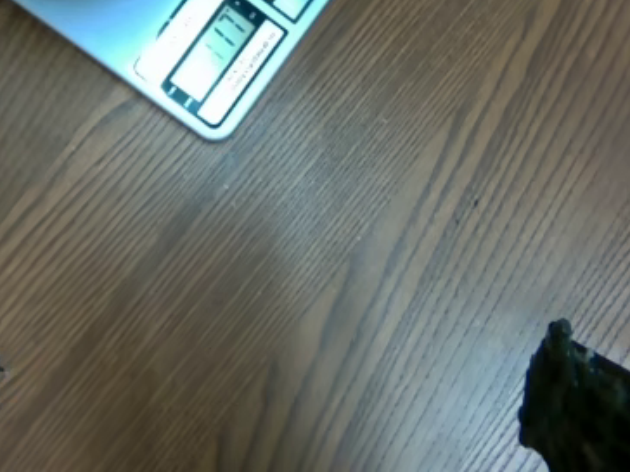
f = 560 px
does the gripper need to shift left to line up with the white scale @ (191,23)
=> yes
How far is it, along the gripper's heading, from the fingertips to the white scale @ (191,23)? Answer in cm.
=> 23.0
